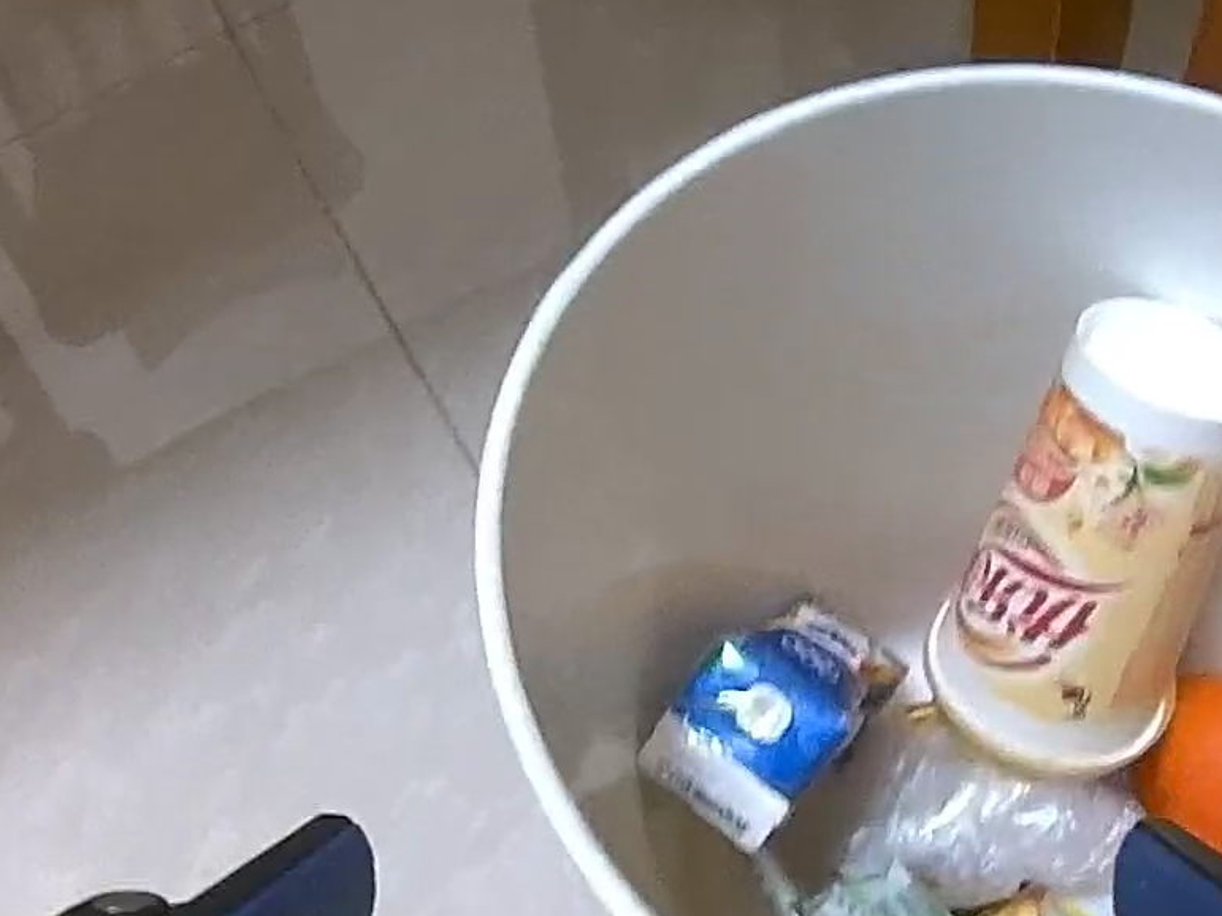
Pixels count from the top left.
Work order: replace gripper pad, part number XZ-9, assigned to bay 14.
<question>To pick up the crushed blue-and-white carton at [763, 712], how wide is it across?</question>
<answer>About 4.3cm across.</answer>
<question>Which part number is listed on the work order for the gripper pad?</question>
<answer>XZ-9</answer>
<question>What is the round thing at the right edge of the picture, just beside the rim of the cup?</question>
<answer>A smooth orange object, possibly a fruit</answer>
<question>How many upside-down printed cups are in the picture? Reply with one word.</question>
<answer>One</answer>
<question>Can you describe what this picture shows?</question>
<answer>A gripper is held over a round, pale bin on a shiny tiled floor, with discarded packaging and other items inside the bin.</answer>
